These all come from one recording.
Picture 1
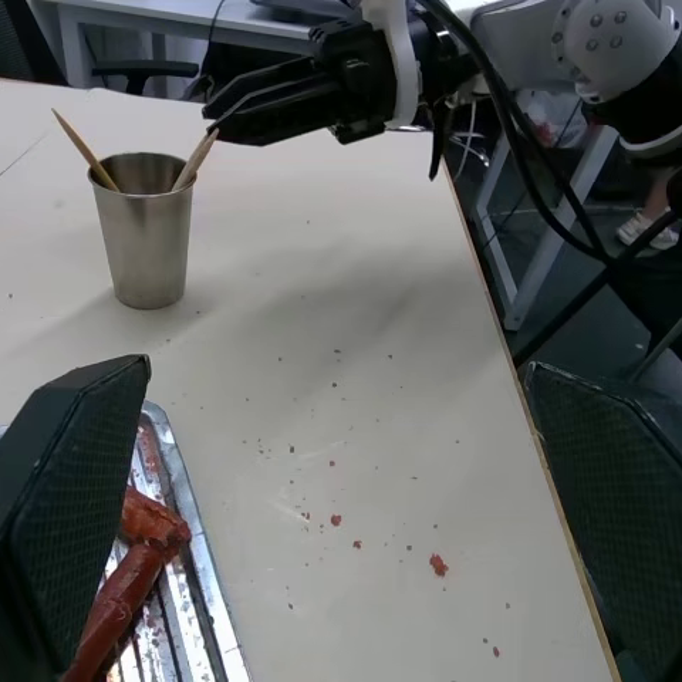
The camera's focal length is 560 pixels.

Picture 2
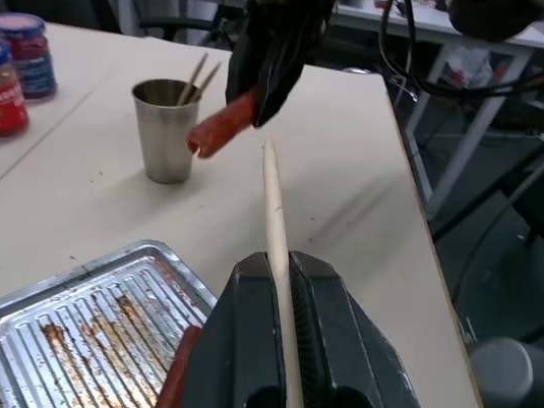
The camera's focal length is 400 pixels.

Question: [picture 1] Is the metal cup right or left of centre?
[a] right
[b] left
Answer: [b] left

